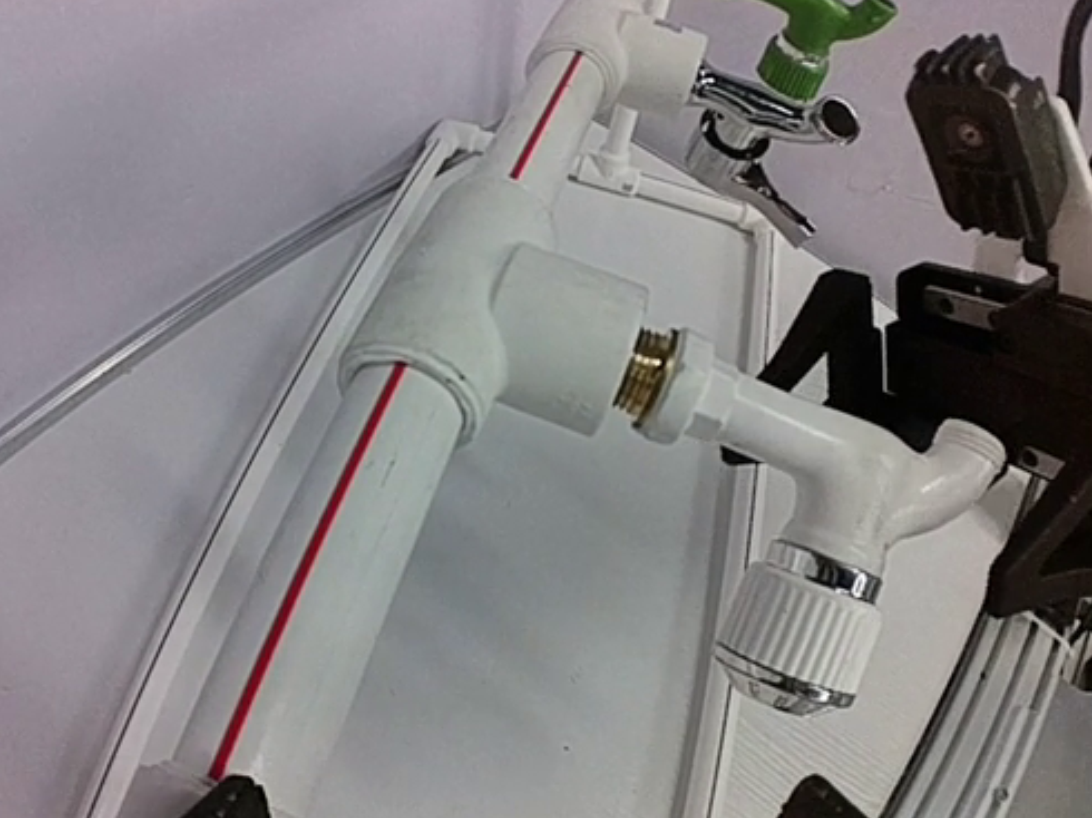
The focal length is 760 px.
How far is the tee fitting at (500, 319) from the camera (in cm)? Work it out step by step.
True span ≈ 5.5 cm
Opposite edges: (398, 269), (619, 379)
Apparent span = √((619 − 398)² + (379 − 269)²) = 247 px
Distance from the camera = focal length × true span ÷ apparent span = 760 × 5.5 ÷ 247 = 16.9 cm
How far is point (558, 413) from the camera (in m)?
0.171
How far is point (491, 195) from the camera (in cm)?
18.2
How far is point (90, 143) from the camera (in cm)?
49.6
